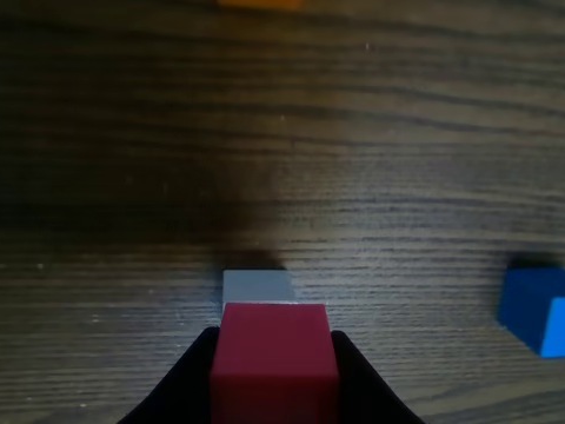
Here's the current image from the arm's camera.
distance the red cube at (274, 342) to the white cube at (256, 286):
6.0 cm
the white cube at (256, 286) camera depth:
14.1 cm
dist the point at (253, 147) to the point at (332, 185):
3.4 cm
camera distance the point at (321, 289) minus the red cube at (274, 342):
7.6 cm
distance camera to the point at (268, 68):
13.4 cm
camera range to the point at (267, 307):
9.4 cm
